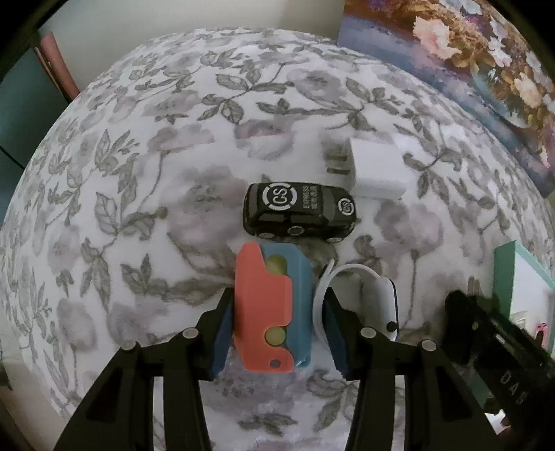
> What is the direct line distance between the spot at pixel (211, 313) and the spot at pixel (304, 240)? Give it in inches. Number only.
3
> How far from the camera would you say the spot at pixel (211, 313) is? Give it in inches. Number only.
4
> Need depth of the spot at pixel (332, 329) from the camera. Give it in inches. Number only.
4
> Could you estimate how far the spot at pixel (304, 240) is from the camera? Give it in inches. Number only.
5
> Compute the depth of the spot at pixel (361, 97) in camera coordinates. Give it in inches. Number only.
7
